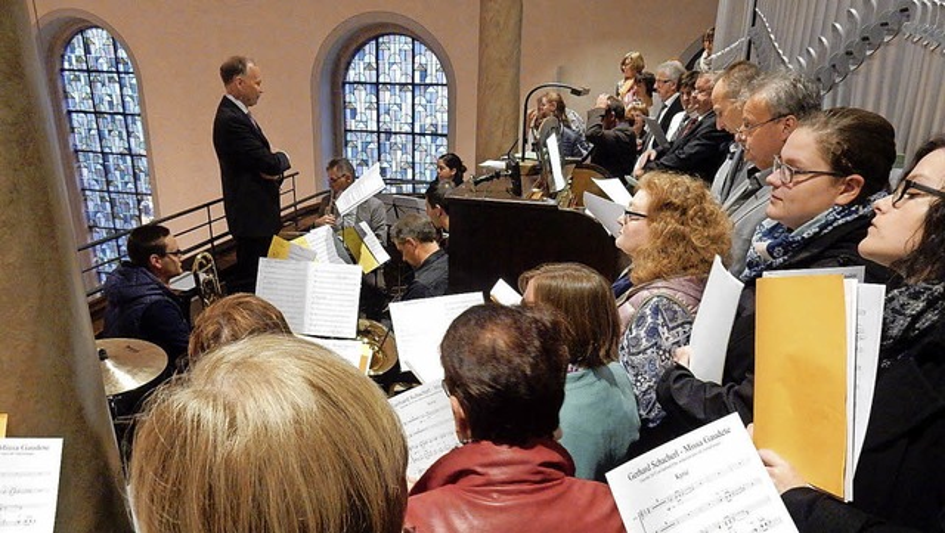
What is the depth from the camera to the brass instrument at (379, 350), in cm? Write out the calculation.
Edge pixels: (364, 318), (381, 376)
Physical size parallel to the image plane ~ 24.1 cm
Size in pixels = sqrt((381 - 364)**2 + (376 - 318)**2) = 60 px
Focal length ~ 650 px
Depth = focal length * physical size / size in pixels = 650 * 24.1 / 60 = 261.1 cm
